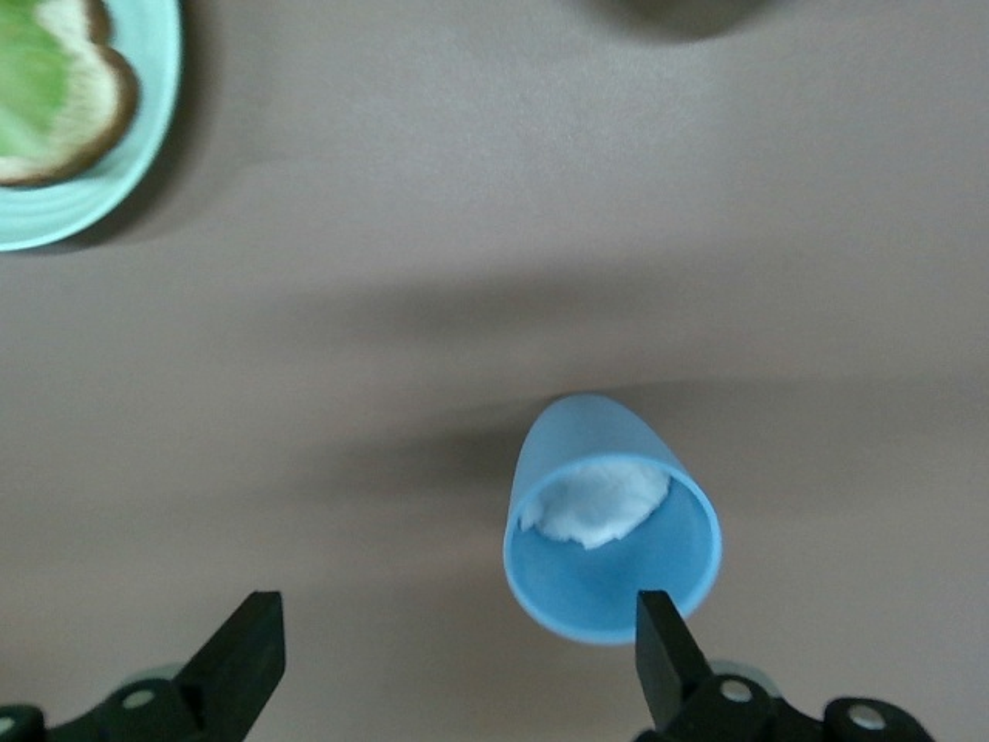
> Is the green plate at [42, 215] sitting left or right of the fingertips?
left
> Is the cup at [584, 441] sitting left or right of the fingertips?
right
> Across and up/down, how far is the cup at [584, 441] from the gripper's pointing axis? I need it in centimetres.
right 4.4 / up 3.0
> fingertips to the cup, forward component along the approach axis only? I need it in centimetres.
7.9
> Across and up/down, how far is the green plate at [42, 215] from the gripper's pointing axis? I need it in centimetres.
left 20.1 / up 12.7
